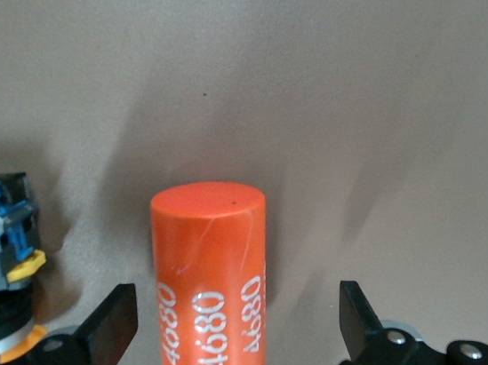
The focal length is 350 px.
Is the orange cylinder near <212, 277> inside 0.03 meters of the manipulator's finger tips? no
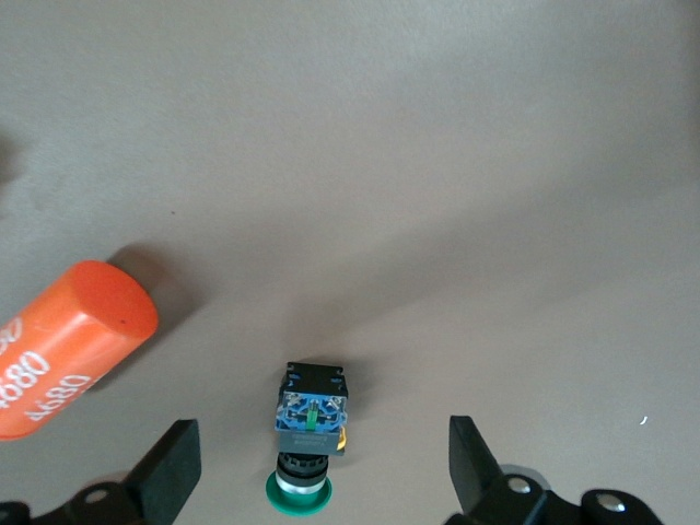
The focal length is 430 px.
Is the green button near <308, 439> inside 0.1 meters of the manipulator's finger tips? yes
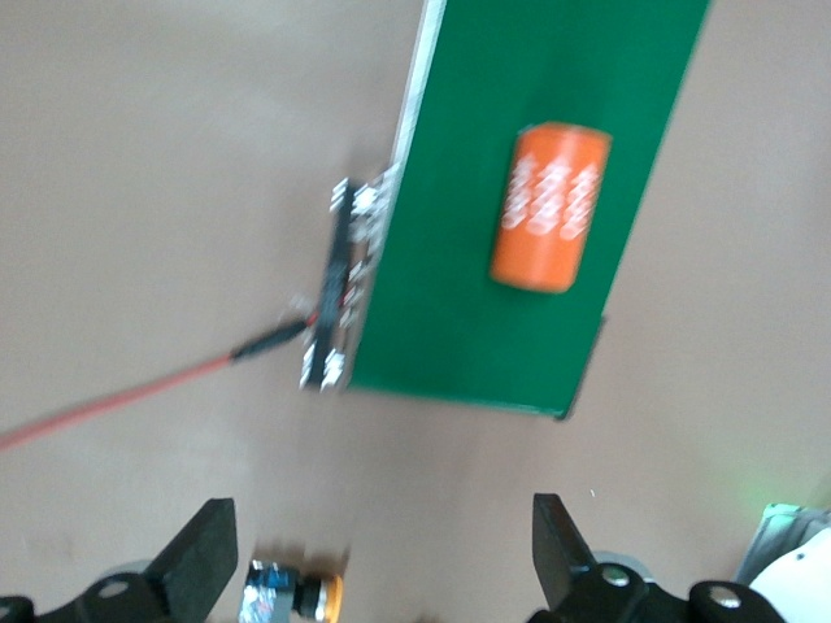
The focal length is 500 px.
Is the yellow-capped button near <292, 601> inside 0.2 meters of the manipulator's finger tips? no
